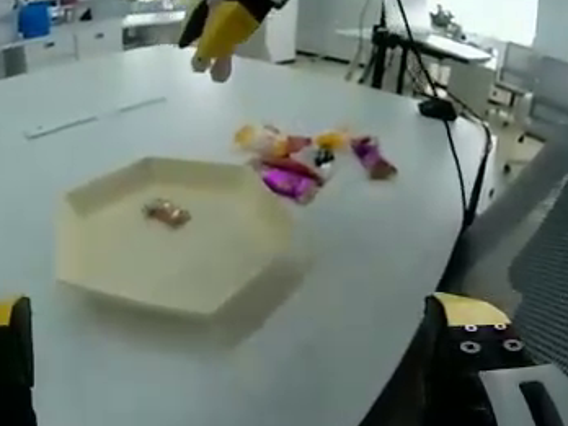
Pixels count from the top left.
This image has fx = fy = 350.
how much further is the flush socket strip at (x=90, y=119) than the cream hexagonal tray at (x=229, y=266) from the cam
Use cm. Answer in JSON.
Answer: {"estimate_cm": 23.5}
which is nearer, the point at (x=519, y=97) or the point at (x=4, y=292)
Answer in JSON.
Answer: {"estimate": "point at (x=4, y=292)"}
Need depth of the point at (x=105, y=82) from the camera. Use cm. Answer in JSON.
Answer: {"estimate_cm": 72.0}
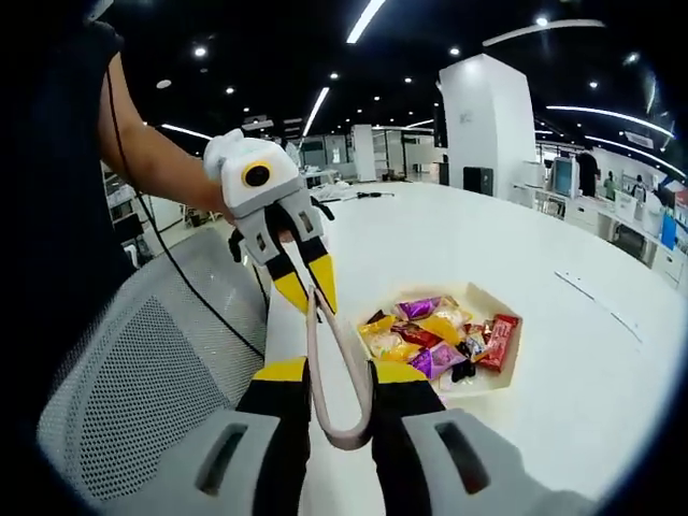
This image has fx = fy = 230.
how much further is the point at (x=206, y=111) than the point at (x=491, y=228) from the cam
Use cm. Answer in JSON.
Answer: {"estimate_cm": 266.2}
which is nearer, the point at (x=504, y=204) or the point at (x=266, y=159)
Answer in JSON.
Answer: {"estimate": "point at (x=266, y=159)"}
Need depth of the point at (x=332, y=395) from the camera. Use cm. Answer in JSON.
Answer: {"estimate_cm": 20.1}
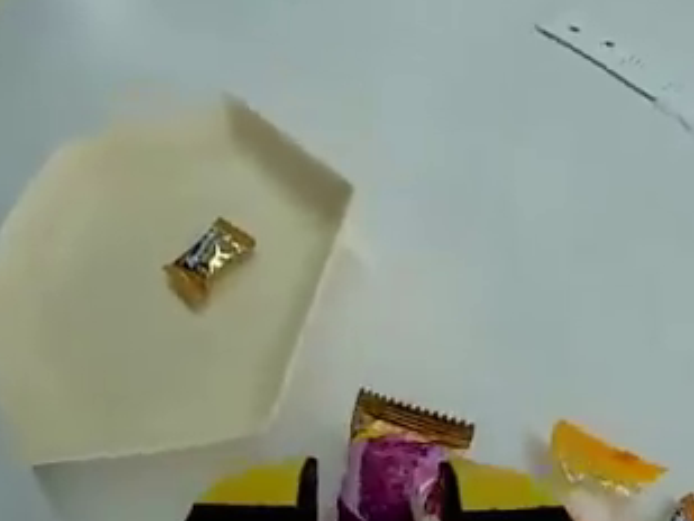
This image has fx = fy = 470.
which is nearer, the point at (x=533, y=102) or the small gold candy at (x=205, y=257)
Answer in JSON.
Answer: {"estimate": "small gold candy at (x=205, y=257)"}
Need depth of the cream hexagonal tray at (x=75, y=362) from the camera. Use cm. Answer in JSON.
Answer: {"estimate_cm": 20.9}
